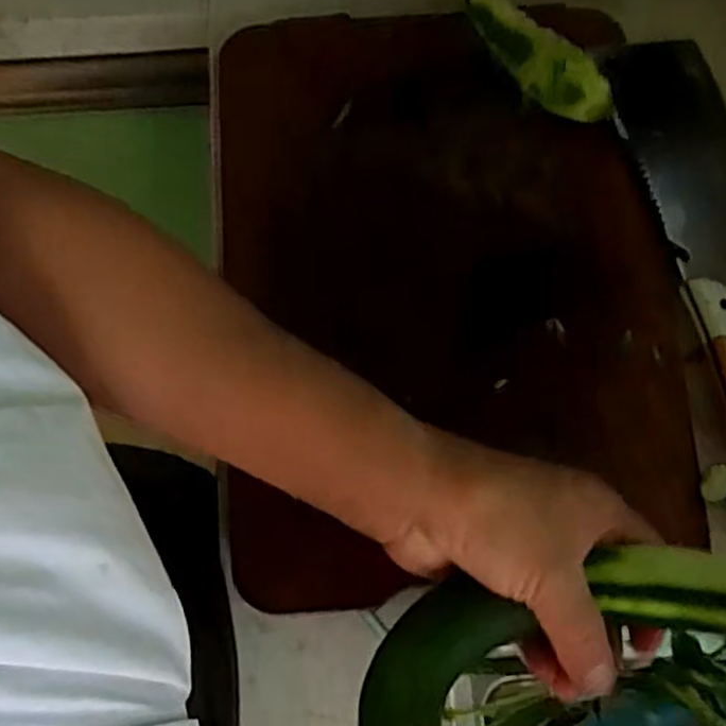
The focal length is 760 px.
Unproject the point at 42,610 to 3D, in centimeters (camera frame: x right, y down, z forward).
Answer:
(-8.3, 6.5, 19.5)

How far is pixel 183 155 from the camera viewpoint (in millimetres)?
688

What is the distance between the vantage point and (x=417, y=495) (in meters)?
0.27

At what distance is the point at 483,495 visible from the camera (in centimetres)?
26.2

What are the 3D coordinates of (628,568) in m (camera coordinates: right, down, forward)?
(0.100, 0.078, 0.279)

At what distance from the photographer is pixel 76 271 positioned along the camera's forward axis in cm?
28.6

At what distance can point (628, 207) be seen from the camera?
50.3 cm

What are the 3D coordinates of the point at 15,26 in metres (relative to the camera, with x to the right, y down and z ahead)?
(-0.249, -0.240, 0.569)

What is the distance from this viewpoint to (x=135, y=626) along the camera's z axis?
0.23 m

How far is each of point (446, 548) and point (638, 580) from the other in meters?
0.07

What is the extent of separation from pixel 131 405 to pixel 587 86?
1.173 feet

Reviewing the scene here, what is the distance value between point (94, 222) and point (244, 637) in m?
0.28

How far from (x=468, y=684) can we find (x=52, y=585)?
314mm

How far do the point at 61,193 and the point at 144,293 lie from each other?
0.05 meters

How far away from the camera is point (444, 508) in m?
0.27

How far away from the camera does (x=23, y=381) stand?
227 millimetres

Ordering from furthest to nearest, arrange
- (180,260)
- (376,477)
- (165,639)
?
(180,260)
(376,477)
(165,639)

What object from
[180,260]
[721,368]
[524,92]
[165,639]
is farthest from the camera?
[524,92]

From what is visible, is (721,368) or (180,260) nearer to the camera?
(180,260)

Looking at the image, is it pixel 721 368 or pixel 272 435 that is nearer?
pixel 272 435

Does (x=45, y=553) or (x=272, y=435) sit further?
(x=272, y=435)

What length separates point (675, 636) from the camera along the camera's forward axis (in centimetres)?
44.6
